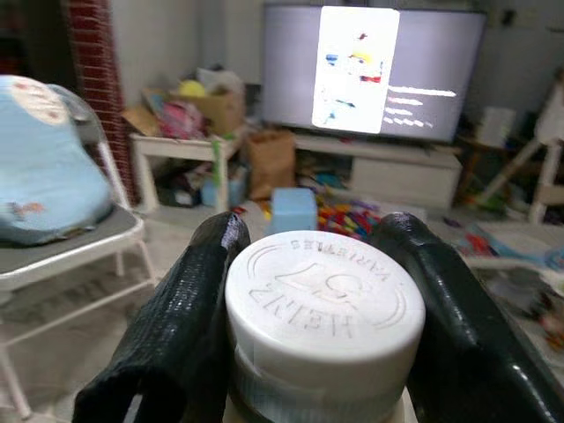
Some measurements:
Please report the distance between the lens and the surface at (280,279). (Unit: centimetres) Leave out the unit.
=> 6.7
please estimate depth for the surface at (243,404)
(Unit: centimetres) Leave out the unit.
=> 7.3
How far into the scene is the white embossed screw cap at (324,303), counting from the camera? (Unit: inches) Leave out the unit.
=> 2.5
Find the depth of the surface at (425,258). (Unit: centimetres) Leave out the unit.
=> 7.0
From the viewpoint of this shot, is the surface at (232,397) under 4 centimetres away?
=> No.
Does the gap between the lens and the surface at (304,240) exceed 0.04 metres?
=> Yes.
